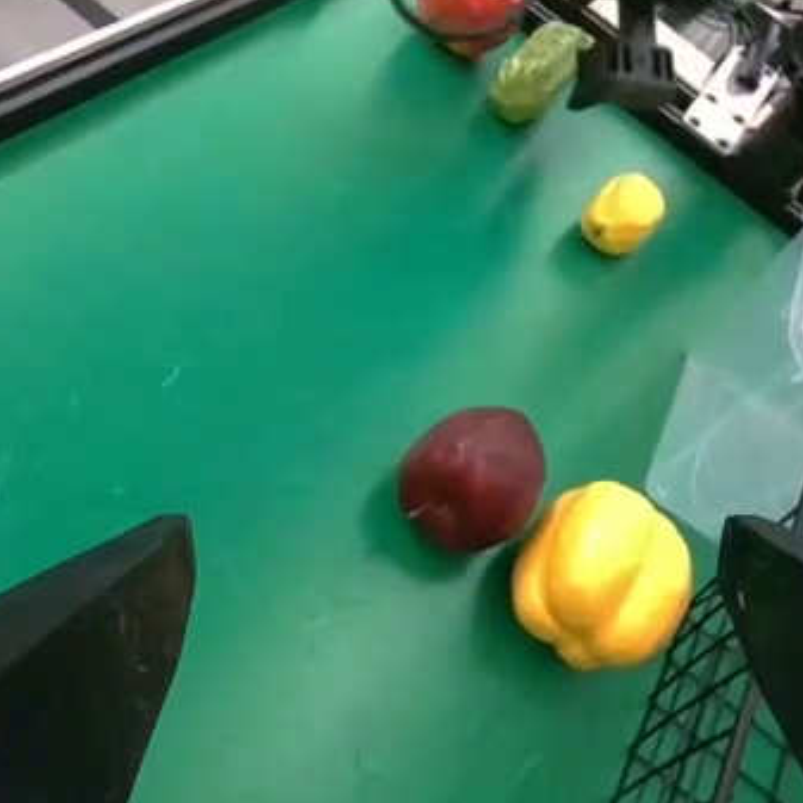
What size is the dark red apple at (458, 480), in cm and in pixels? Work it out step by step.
Real size ≈ 6.9 cm
Edges: (399, 480), (544, 480)
Apparent size = 544 − 399 = 145 px
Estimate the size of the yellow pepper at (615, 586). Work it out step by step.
Real size ≈ 7.6 cm
Edges: (537, 528), (676, 632)
Apparent size = √((676 − 537)² + (632 − 528)²) = 174 px
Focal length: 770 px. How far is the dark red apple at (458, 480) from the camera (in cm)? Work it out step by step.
Depth = focal length × real size ÷ apparent size = 770 × 6.9 ÷ 145 = 36.6 cm
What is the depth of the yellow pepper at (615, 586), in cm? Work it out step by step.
Depth = focal length × real size ÷ apparent size = 770 × 7.6 ÷ 174 = 33.6 cm
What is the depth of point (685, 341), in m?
0.54
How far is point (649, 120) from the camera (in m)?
0.67
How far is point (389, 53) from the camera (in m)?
0.59
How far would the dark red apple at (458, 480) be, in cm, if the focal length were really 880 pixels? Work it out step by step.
Depth = focal length × real size ÷ apparent size = 880 × 6.9 ÷ 145 = 41.9 cm
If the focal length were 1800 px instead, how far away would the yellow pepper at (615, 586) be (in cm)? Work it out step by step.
Depth = focal length × real size ÷ apparent size = 1800 × 7.6 ÷ 174 = 78.6 cm
